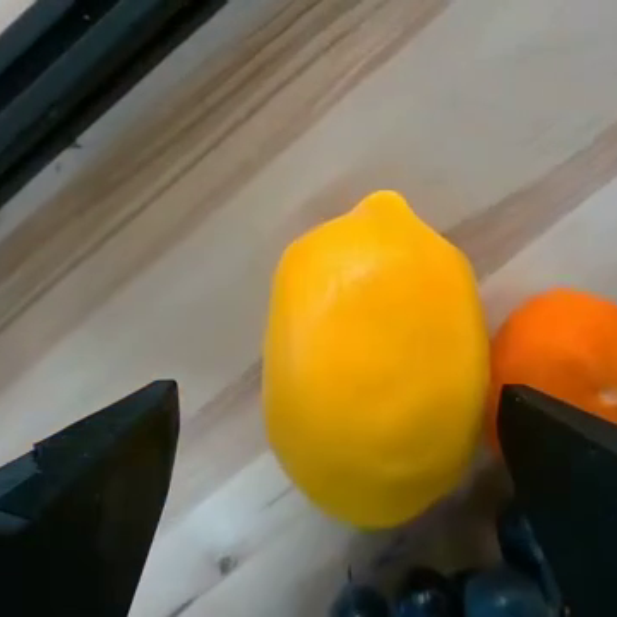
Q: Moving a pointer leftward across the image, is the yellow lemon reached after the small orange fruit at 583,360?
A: Yes
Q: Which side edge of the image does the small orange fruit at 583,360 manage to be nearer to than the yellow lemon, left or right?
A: Right
